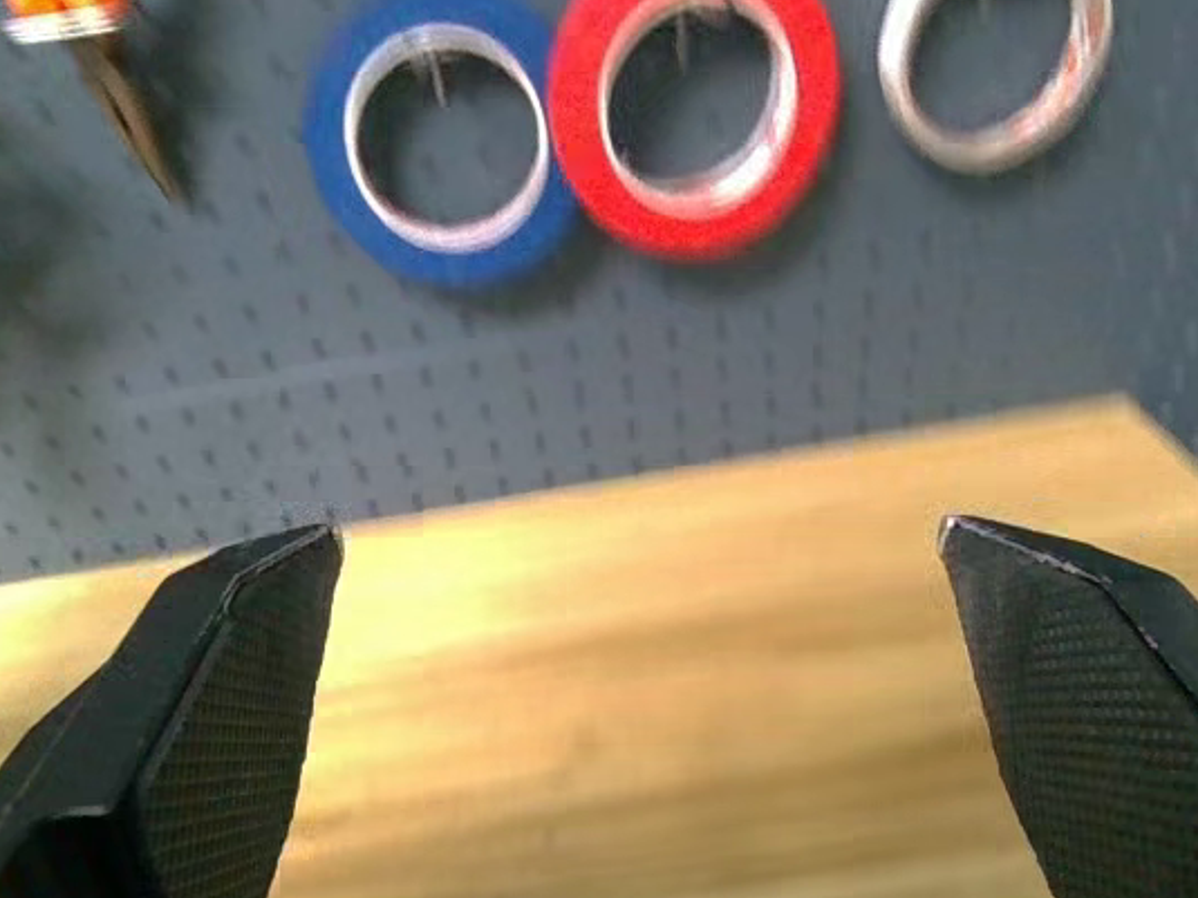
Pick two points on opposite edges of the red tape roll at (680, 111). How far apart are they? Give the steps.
Real size ≈ 12.0 cm
Opposite edges: (549, 111), (838, 111)
Size in the image = 838 - 549 = 289 px
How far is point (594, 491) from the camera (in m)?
0.450
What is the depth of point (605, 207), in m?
0.366
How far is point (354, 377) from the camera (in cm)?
44.6
